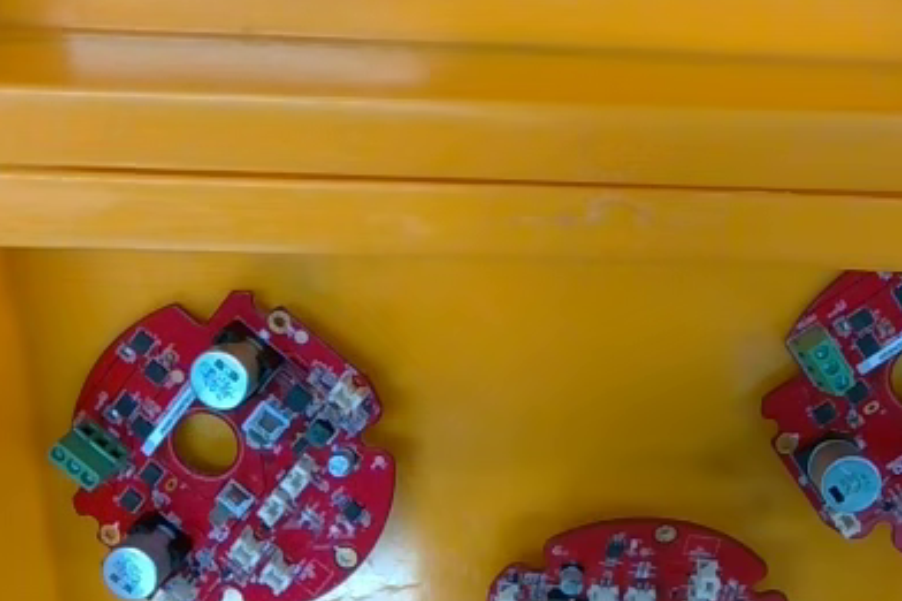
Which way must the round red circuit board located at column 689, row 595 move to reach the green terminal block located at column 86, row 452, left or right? left
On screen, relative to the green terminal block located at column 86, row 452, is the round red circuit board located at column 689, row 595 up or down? down
